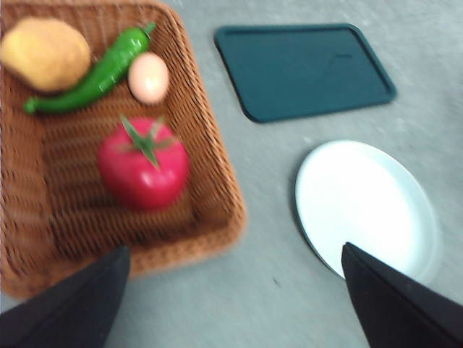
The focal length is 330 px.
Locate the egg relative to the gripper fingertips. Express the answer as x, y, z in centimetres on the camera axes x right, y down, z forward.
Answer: (-9.6, -13.2, 23.1)
